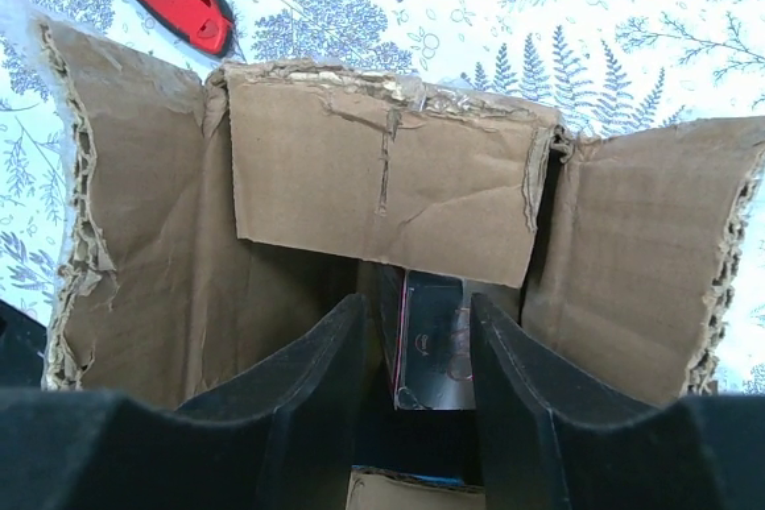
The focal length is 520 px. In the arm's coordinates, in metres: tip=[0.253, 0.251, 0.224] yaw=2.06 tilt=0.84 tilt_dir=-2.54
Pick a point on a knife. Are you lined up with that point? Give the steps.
Knife: pixel (186, 5)
Where the gripper would land if lowered straight down: (423, 298)
Gap right in the image ~ -0.179 m
Gap up in the image ~ 0.166 m
Image right, in the arm's axes = (cos(yaw), sin(yaw)) = (cos(2.06), sin(2.06)) = (-0.470, 0.883)
Image up, in the arm's axes = (-sin(yaw), cos(yaw)) = (-0.883, -0.470)
Move = gap right * image right + gap up * image up = -0.179 * (-0.470, 0.883) + 0.166 * (-0.883, -0.470) = (-0.062, -0.236) m
Goal = tip + move = (0.253, 0.251) + (-0.062, -0.236) = (0.191, 0.015) m
Distance to move = sqrt((-0.062)**2 + (-0.236)**2) = 0.244 m
Lined up (within 0.02 m)? 0.244 >= 0.02, so no
